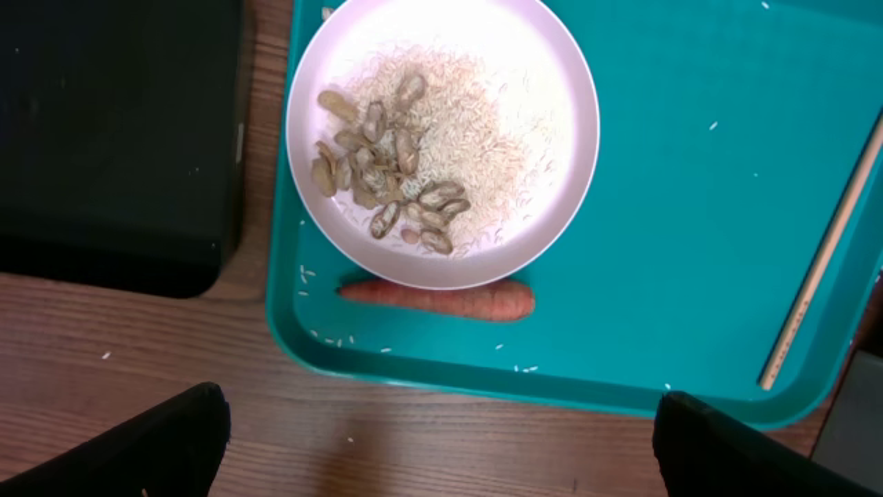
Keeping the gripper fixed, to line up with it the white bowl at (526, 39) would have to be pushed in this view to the left.
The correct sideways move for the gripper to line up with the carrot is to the right.
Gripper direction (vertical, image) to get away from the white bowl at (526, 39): down.
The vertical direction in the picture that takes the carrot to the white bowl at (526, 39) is up.
